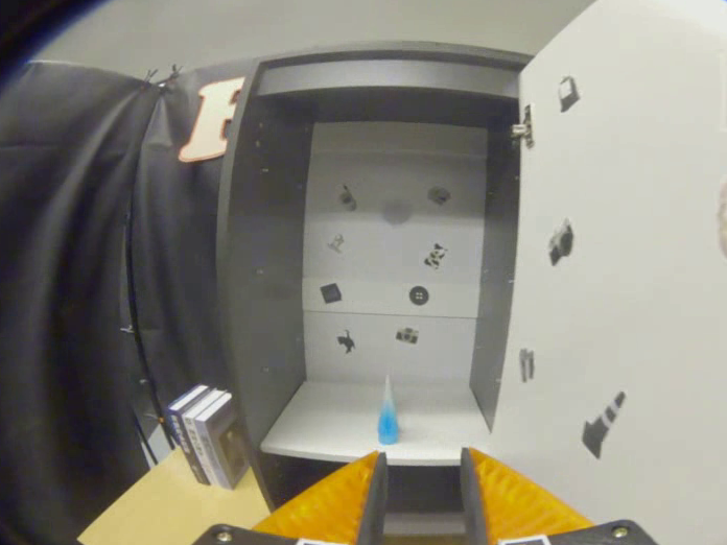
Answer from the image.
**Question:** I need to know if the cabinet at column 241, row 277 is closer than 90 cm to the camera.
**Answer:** Yes.

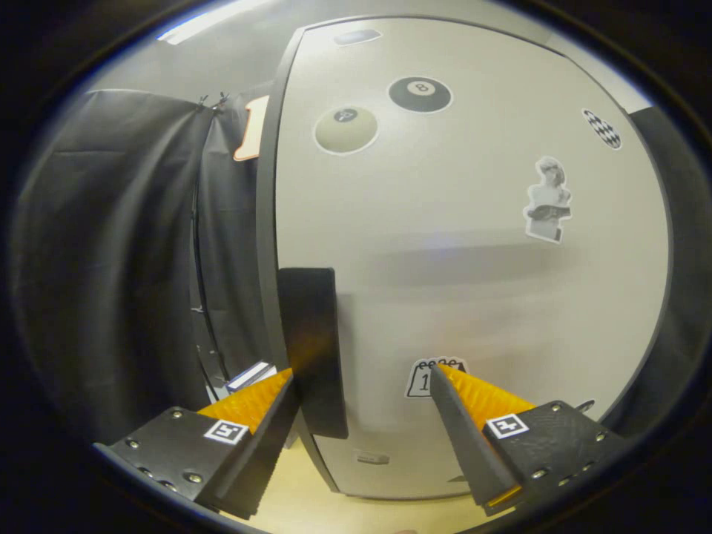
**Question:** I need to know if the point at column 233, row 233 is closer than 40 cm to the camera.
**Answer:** No.

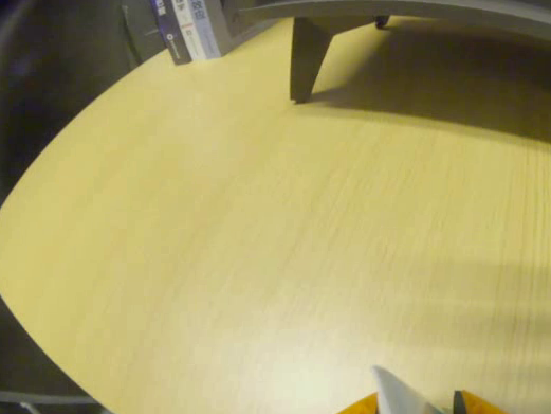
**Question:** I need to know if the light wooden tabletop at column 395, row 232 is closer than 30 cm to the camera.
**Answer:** Yes.

